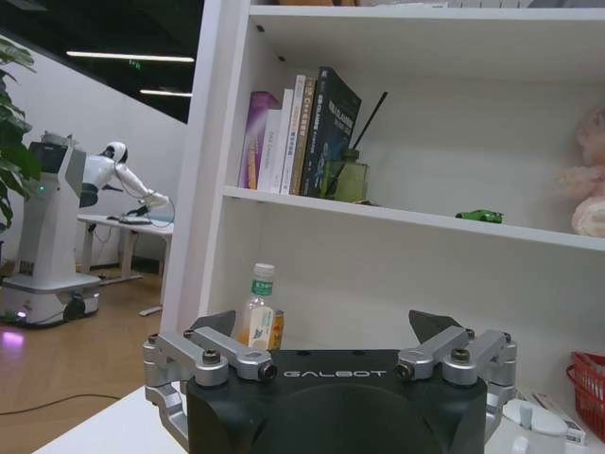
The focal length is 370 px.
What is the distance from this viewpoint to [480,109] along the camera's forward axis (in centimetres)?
81.3

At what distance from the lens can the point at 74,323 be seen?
2717 mm

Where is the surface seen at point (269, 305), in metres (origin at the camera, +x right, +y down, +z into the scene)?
(-0.066, 0.142, 0.725)

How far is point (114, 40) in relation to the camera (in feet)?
21.448

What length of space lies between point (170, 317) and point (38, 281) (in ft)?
6.836

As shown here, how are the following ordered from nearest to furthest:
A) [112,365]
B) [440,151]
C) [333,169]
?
[333,169]
[440,151]
[112,365]

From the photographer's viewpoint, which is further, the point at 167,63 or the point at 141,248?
the point at 167,63

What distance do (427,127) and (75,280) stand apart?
2823 mm

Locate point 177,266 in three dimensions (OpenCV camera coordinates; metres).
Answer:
(-0.343, 0.093, 1.008)

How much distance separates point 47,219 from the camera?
251.0 centimetres

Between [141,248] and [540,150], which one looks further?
[141,248]

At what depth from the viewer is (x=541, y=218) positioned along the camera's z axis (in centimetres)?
78.4

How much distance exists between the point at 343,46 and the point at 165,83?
614.8cm

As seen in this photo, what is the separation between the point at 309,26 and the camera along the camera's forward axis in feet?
2.318

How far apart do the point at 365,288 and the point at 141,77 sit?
6260mm

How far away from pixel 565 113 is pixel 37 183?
287.0 cm

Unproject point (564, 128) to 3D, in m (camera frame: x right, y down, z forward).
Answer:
(0.547, -0.217, 0.771)

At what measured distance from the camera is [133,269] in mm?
4617

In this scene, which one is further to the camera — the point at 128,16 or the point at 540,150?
the point at 128,16

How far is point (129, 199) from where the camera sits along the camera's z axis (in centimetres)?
445.2

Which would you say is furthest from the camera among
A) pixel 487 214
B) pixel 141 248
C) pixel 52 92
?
pixel 141 248

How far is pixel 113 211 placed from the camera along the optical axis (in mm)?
4270

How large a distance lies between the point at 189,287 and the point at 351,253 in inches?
17.76
